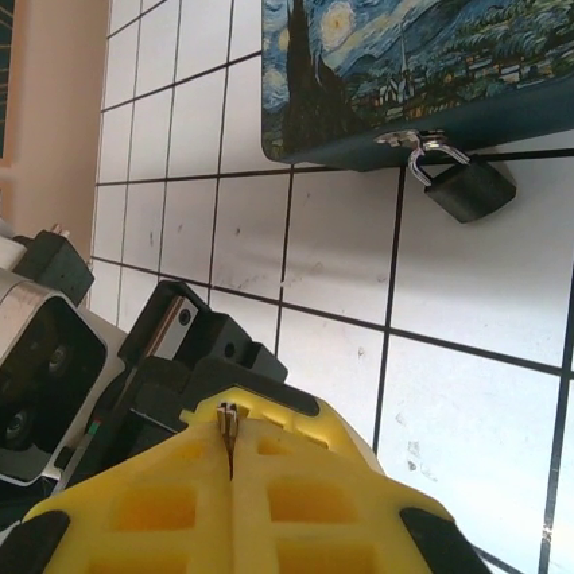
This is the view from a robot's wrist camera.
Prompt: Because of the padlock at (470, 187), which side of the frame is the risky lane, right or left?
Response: right

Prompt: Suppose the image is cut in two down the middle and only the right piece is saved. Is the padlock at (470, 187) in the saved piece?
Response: yes

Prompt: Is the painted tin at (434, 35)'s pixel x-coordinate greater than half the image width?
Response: yes

